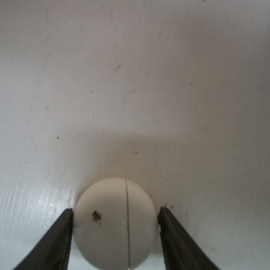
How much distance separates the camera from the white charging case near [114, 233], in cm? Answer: 8.1 centimeters.
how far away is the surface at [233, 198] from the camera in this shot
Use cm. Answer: 11.1 centimeters.
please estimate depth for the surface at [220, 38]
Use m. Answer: 0.106 meters.
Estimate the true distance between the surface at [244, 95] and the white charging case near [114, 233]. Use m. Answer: 0.113 meters.
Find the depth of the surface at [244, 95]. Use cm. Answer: 10.8 centimeters.
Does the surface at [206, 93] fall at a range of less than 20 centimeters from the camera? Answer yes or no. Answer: Yes.
